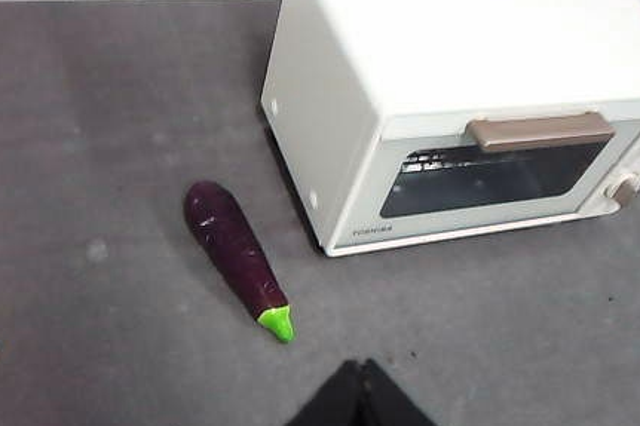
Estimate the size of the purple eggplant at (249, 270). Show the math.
True size: about 16.2 cm
Edge pixels: (193, 186), (293, 335)
Size in the image = sqrt((293 - 193)^2 + (335 - 186)^2) = 179 px
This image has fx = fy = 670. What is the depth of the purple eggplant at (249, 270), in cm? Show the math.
Depth = focal length * true size / size in the image = 670 * 16.2 / 179 = 60.6 cm
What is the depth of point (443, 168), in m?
0.55
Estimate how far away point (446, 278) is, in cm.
66.0
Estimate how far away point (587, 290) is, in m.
0.70
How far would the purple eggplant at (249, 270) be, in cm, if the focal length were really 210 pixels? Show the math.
Depth = focal length * true size / size in the image = 210 * 16.2 / 179 = 19.0 cm
